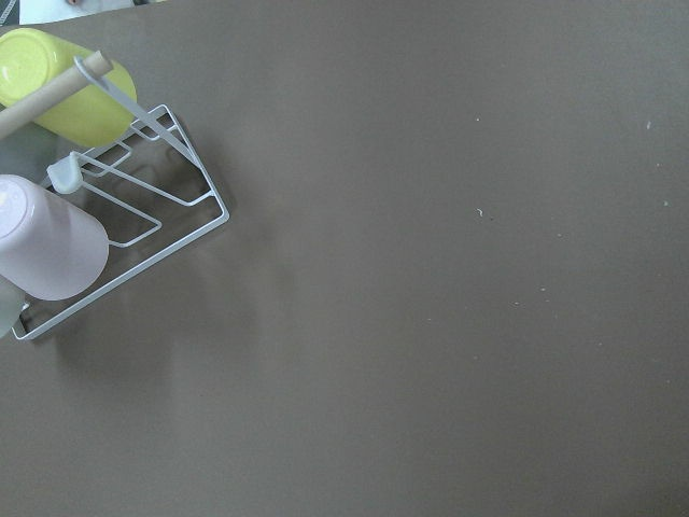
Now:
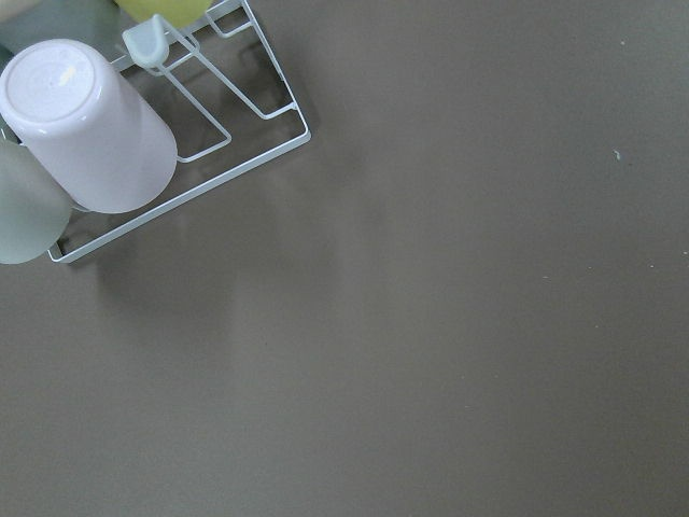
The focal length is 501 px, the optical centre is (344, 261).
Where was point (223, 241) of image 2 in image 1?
[161, 310]
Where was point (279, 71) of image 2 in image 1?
[198, 165]
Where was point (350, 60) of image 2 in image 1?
[258, 151]
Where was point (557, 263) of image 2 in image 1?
[438, 306]
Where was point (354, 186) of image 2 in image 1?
[268, 255]
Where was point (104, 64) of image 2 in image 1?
[35, 188]
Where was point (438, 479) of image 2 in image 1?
[353, 502]
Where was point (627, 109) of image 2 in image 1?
[485, 173]
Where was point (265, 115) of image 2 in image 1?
[188, 203]
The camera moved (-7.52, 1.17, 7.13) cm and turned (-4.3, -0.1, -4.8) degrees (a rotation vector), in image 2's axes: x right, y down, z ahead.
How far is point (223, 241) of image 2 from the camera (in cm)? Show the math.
In image 1: (161, 310)
Lens distortion: small
With the camera's turn undone = (161, 310) rotated by (4.3, 0.1, 4.8) degrees = (161, 257)
Shift in x = 161 − 223 = -62 px
Pixels from centre = 161 − 344 = -183 px
Depth = (focal length × move right − pixels from centre × move ahead) ÷ shift = (501 × (-7.52) − (-183) × 7.13) ÷ (-62) = (-3767.52 − (-1304.79)) ÷ (-62) = -2462.73 ÷ (-62) = 39.7 cm
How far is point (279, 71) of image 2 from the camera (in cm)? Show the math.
In image 1: (198, 165)
Lens distortion: small
With the camera's turn undone = (198, 165) rotated by (4.3, 0.1, 4.8) degrees = (207, 113)
Shift in x = 207 − 279 = -72 px
Pixels from centre = 207 − 344 = -137 px
Depth = (focal length × move right − pixels from centre × move ahead) ÷ shift = (501 × (-7.52) − (-137) × 7.13) ÷ (-72) = (-3767.52 − (-976.81)) ÷ (-72) = -2790.71 ÷ (-72) = 38.8 cm
